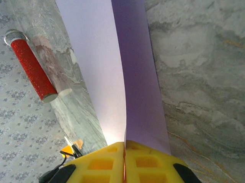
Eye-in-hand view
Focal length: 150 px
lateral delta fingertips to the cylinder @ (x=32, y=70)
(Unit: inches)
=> Left by 8.7 in
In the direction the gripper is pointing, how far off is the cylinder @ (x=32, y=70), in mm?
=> 282 mm
